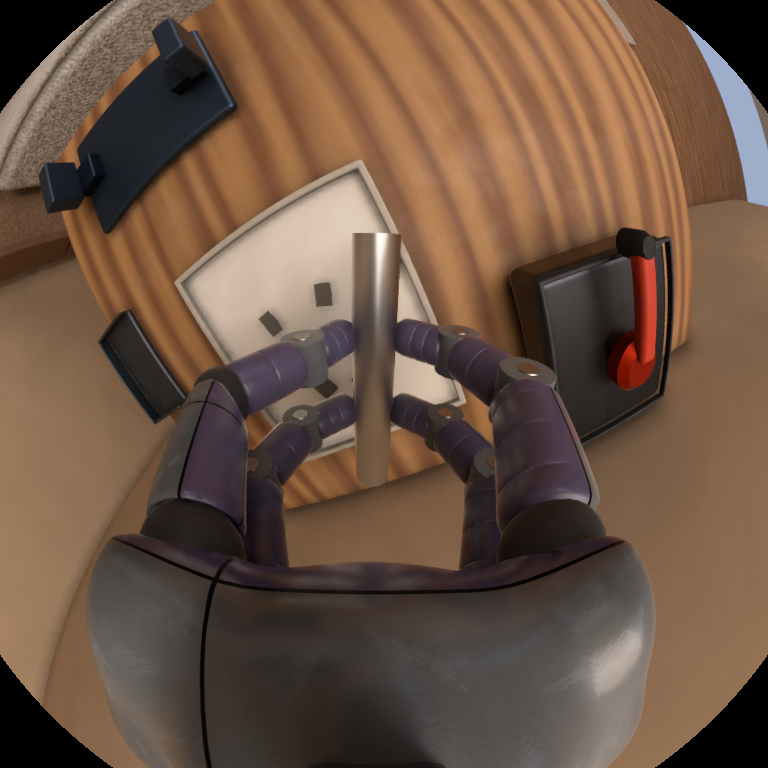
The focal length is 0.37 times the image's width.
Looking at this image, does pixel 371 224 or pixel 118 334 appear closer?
pixel 371 224

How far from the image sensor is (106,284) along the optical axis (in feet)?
0.608

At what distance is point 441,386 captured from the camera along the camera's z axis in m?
0.251

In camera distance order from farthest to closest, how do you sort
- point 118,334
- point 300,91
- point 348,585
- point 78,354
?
point 78,354
point 118,334
point 300,91
point 348,585

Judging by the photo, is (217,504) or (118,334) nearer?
(217,504)

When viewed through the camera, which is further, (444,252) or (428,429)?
(444,252)

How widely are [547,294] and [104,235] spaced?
1.349ft

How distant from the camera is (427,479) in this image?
0.313m

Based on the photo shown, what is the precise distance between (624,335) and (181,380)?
0.417 meters

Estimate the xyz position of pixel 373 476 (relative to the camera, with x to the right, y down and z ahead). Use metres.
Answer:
(-0.007, 0.059, 0.174)

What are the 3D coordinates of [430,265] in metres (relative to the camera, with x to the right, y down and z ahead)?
(0.036, -0.092, 0.205)

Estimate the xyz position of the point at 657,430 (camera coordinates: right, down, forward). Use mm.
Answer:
(292, 50, 199)

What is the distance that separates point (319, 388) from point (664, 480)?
1.114ft

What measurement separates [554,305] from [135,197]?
1.192 feet

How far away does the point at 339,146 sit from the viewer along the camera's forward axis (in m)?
0.155

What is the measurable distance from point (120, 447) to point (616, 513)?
4.621 feet

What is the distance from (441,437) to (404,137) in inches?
8.21

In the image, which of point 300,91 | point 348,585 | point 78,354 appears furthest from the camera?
point 78,354

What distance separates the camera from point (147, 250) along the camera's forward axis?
0.583 feet

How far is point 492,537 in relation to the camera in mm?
79

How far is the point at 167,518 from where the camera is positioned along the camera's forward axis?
3.6 cm

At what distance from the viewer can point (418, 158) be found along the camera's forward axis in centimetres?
16.2

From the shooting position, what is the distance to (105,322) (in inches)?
32.49
